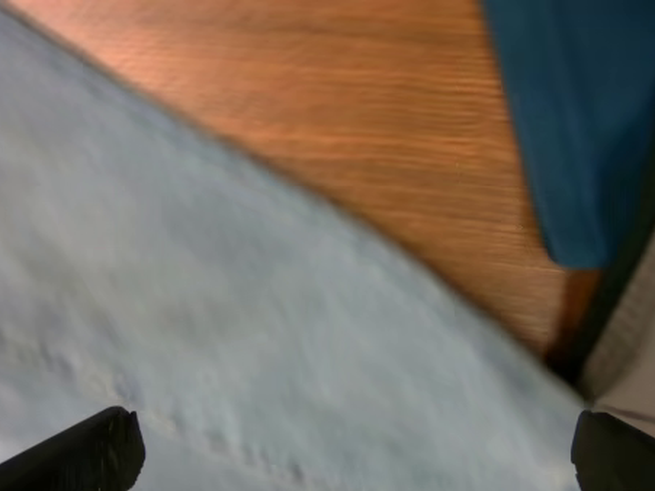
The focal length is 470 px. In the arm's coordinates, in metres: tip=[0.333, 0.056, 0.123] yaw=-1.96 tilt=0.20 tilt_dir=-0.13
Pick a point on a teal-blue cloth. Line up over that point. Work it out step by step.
Teal-blue cloth: at (586, 51)
Where the gripper would land: (374, 268)
Gap right in the image ≈ 0.085 m
Gap up in the image ≈ 0.094 m
Image right, in the arm's axes = (cos(yaw), sin(yaw)) = (cos(-1.96), sin(-1.96)) = (-0.379, -0.925)
Image up, in the arm's axes = (-sin(yaw), cos(yaw)) = (0.925, -0.379)
Move = gap right × image right + gap up × image up = 0.085 × (-0.379, -0.925) + 0.094 × (0.925, -0.379) = (0.055, -0.114) m
Target = tip + move = (0.333, 0.056) + (0.055, -0.114) = (0.388, -0.058) m
Distance to move = √(0.055² + (-0.114)²) = 0.127 m
Lined up before moving (within 0.02 m)? 0.127 ≥ 0.02, so no
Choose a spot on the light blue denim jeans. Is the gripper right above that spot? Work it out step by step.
Light blue denim jeans: at (127, 276)
Where the gripper would land: (374, 268)
Gap right in the image ≈ -0.124 m
Gap up in the image ≈ -0.006 m
Image right, in the arm's axes = (cos(yaw), sin(yaw)) = (cos(-1.96), sin(-1.96)) = (-0.379, -0.925)
Image up, in the arm's axes = (-sin(yaw), cos(yaw)) = (0.925, -0.379)
Move = gap right × image right + gap up × image up = -0.124 × (-0.379, -0.925) + (-0.006) × (0.925, -0.379) = (0.041, 0.117) m
Target = tip + move = (0.333, 0.056) + (0.041, 0.117) = (0.374, 0.173) m
Distance to move = √(0.041² + 0.117²) = 0.124 m
Lined up (within 0.02 m)? 0.124 ≥ 0.02, so no
